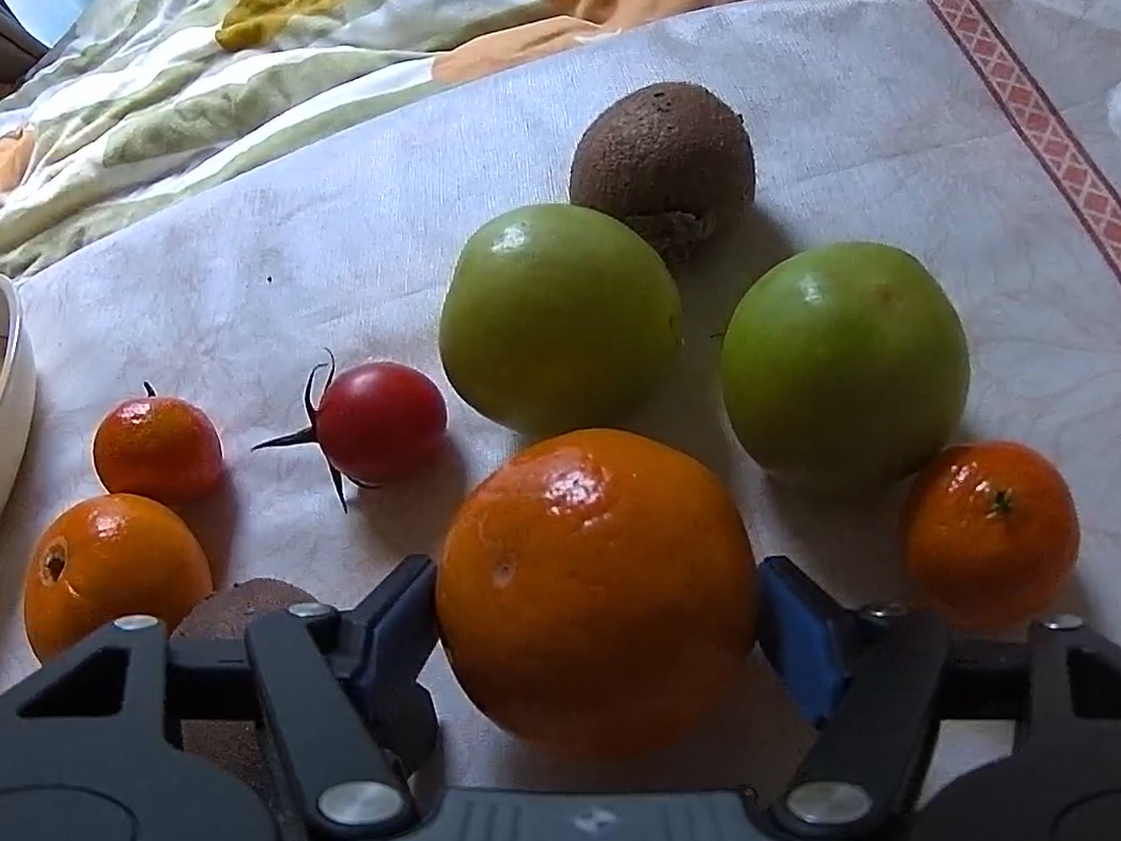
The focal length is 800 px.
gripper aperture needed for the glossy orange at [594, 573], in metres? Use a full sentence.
To grasp the glossy orange at [594, 573], the gripper must open about 0.050 metres.
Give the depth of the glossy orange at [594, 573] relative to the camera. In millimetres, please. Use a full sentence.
From where the picture was taken, the glossy orange at [594, 573] is about 110 millimetres away.
